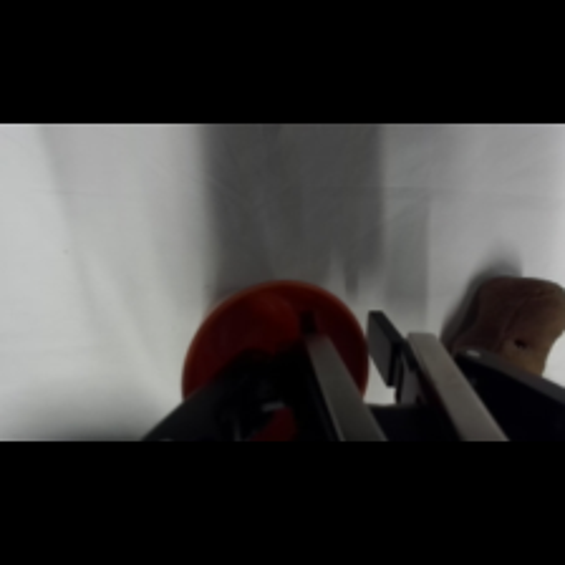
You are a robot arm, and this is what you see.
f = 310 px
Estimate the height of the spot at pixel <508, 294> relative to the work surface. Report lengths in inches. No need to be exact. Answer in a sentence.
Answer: Its height is 1 inch.
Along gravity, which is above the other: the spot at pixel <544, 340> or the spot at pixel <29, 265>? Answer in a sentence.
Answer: It's the spot at pixel <544, 340>.
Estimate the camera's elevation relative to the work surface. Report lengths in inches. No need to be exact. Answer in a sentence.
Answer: The camera is at 8 inches.
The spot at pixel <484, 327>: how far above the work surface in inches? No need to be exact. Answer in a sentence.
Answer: Its height is 1 inch.
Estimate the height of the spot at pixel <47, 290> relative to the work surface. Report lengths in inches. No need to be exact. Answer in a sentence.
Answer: It's 0 inches up.
